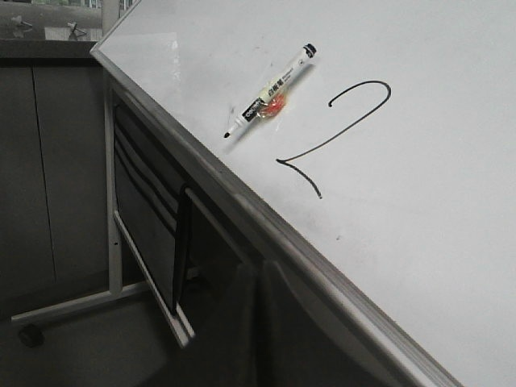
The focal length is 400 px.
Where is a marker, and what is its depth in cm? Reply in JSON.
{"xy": [278, 84], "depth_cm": 43.6}
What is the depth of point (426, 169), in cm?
31.6
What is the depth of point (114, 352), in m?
1.21
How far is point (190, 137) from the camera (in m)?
0.52
